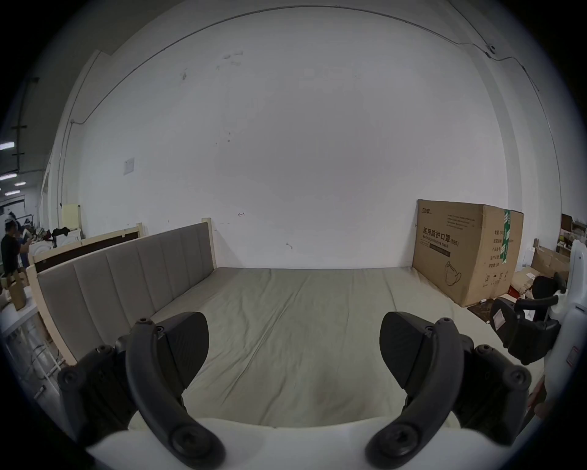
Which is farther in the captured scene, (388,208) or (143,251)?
(388,208)

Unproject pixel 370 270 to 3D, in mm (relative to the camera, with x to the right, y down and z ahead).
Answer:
(515, 237, 1085)

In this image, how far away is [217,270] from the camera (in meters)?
1.165

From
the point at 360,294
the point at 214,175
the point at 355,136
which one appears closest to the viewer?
the point at 360,294

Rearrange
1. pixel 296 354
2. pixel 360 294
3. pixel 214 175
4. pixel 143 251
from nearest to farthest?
pixel 296 354 < pixel 143 251 < pixel 360 294 < pixel 214 175

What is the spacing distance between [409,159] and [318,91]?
79.0 centimetres

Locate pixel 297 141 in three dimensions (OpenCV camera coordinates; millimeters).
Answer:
(21, -621, 1036)

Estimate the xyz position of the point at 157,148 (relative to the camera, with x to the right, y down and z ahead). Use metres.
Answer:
(-1.235, -0.796, 1.132)

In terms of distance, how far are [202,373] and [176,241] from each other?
70.0 cm

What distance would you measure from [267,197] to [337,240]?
1.796ft

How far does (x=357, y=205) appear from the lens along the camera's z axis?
3.551 feet

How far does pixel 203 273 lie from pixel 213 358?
0.736m

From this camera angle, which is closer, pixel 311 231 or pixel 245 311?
pixel 245 311

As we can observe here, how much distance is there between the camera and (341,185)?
3.504 ft

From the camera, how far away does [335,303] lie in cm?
74.9

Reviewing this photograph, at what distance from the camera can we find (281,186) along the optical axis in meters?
1.111

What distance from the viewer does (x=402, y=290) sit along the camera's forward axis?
790 mm

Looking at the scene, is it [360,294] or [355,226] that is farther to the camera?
[355,226]

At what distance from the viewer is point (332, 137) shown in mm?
1005

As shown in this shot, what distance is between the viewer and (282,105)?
3.225 feet

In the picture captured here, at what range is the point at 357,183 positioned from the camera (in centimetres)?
105.4

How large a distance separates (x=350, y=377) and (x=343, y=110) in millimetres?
1374

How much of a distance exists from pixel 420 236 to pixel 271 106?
1.375 m
